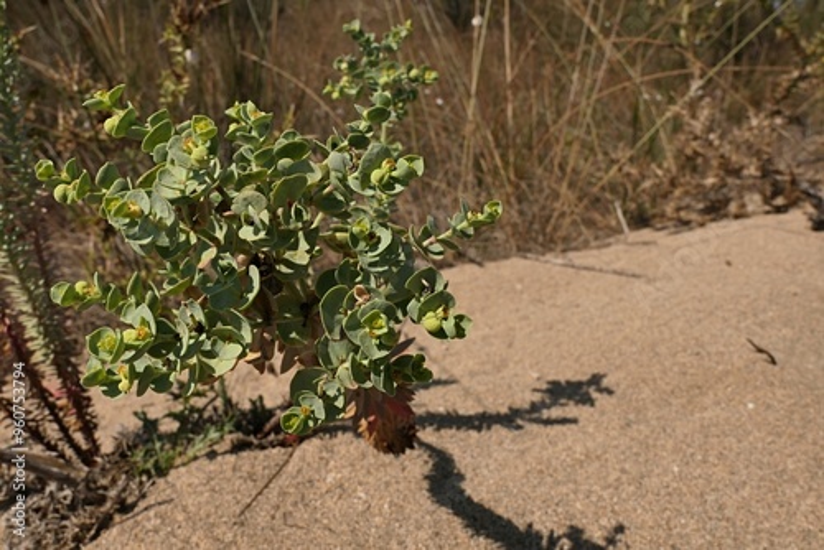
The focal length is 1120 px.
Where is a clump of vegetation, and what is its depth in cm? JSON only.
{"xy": [274, 252], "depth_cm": 51.6}
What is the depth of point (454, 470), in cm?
67.7
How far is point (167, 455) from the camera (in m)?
0.681
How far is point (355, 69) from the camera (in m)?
0.698
